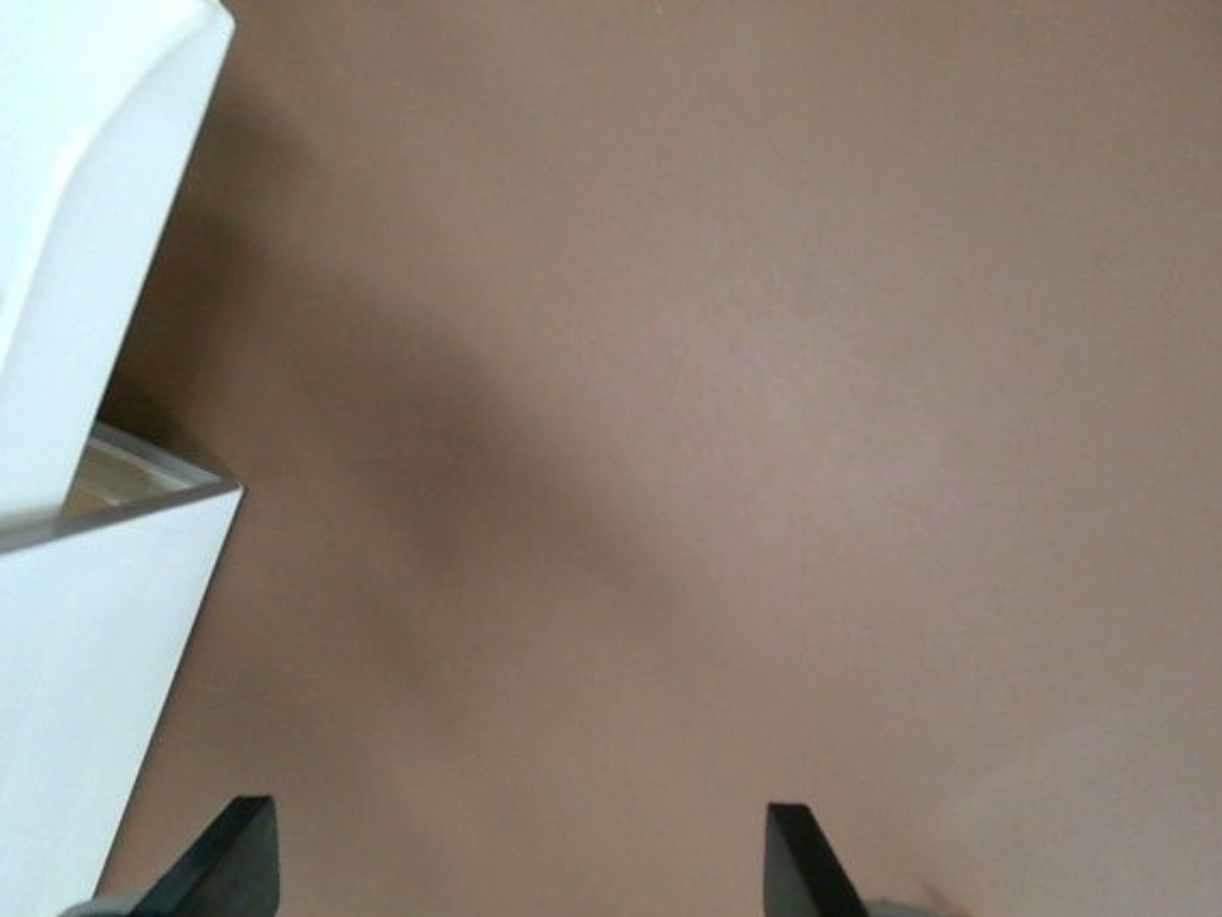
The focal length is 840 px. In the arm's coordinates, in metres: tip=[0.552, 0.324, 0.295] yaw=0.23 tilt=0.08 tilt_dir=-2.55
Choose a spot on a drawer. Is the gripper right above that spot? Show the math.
Drawer: pixel (52, 259)
Spot straight below the gripper: (601, 548)
Offset right in the image: about -0.166 m
Offset up in the image: about 0.129 m
Image right, in the arm's axes = (cos(yaw), sin(yaw)) = (cos(0.23), sin(0.23)) = (0.974, 0.228)
Image up, in the arm's axes = (-sin(yaw), cos(yaw)) = (-0.228, 0.974)
Move = offset right * image right + offset up * image up = -0.166 * (0.974, 0.228) + 0.129 * (-0.228, 0.974) = (-0.191, 0.088) m
New position = tip + move = (0.552, 0.324) + (-0.191, 0.088) = (0.361, 0.412) m
Distance to move = sqrt((-0.191)^2 + 0.088^2) = 0.210 m
Lined up (within 0.02 m)? 0.210 >= 0.02, so no
